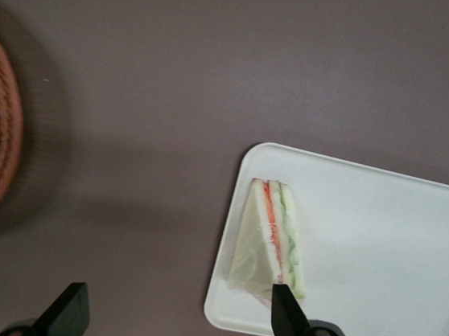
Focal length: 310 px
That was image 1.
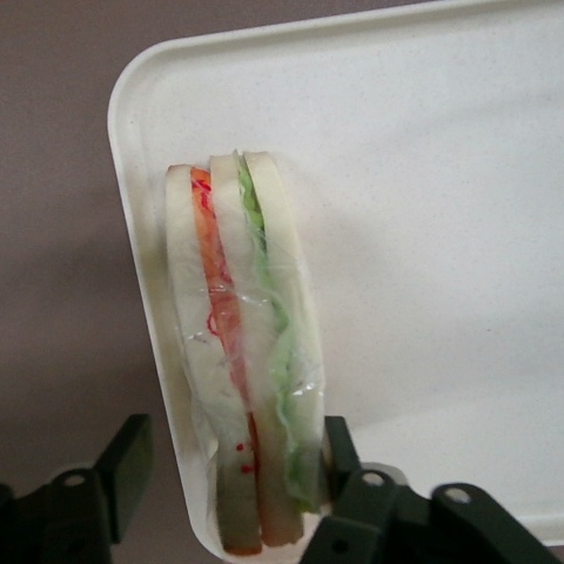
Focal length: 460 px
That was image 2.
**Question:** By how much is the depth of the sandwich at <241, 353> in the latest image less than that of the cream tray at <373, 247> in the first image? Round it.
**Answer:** 28 cm

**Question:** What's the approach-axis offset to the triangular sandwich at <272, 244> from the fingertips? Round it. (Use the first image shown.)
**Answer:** 18 cm

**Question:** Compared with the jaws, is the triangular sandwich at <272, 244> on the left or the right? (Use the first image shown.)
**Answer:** right

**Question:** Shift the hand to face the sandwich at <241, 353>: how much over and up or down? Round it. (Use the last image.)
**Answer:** 0 cm to the right, 3 cm up

